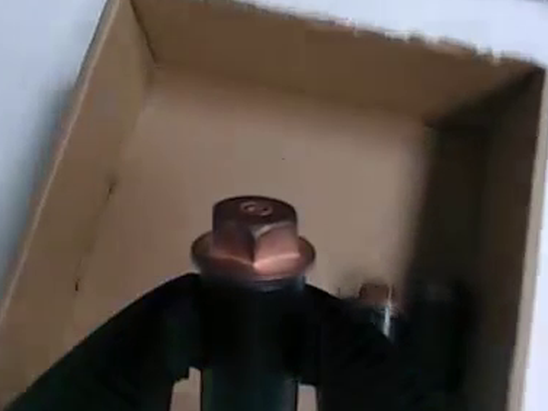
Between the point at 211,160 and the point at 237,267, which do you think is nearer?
the point at 237,267

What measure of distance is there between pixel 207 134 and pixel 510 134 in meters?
0.116

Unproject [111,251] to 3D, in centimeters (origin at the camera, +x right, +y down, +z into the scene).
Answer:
(-6.2, 1.8, 24.8)

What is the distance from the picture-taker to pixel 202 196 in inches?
10.07

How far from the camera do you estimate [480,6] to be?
286 mm

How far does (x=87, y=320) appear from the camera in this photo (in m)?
0.240

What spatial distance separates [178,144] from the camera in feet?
0.868

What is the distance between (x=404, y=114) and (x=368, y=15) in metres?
0.054

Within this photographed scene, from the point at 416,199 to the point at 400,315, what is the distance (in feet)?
0.174

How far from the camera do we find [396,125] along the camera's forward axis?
26.4cm

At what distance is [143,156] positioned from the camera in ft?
0.862

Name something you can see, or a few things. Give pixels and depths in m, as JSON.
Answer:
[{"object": "copper bolt", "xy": [255, 243], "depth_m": 0.112}, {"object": "held sleeve", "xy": [249, 389], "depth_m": 0.124}]

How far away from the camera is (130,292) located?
9.57 inches

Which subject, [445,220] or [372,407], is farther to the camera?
[445,220]

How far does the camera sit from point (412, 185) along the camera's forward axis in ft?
0.836

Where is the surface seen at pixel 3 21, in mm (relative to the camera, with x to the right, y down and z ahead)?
(-119, -81, 290)

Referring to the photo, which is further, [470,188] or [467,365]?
[470,188]

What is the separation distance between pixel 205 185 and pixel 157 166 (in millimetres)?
21
